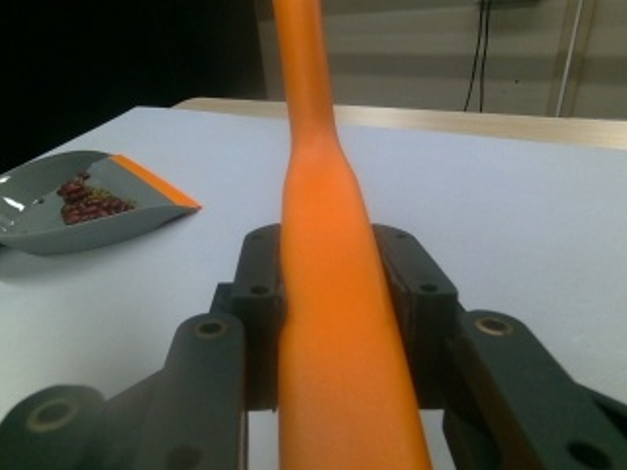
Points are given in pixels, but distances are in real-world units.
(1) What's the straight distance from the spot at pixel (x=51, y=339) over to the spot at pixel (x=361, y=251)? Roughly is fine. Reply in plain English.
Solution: 9 in or so.
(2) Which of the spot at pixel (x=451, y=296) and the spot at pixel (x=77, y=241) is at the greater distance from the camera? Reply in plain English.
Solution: The spot at pixel (x=77, y=241) is further.
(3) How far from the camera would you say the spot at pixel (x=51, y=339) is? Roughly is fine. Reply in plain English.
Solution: 9 in or so.
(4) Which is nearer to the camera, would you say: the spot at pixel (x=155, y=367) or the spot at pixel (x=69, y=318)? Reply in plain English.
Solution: Looks like the spot at pixel (x=155, y=367).
